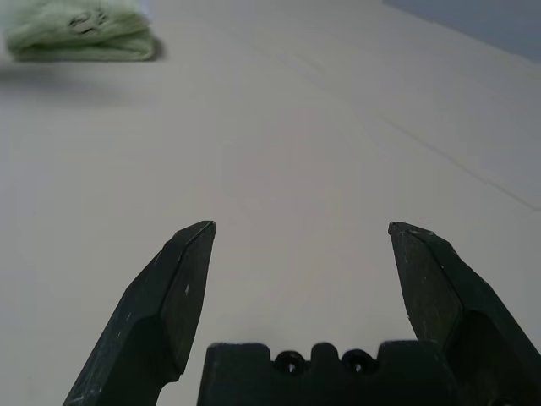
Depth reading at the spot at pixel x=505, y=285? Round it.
0.26 metres
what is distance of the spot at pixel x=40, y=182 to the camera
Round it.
0.25 metres
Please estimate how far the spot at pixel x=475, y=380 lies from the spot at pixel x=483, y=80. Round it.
0.69 metres
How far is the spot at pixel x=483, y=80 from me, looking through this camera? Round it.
0.60 metres
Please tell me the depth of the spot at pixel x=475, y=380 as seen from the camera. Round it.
0.08 metres
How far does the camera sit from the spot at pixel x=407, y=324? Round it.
0.22 metres
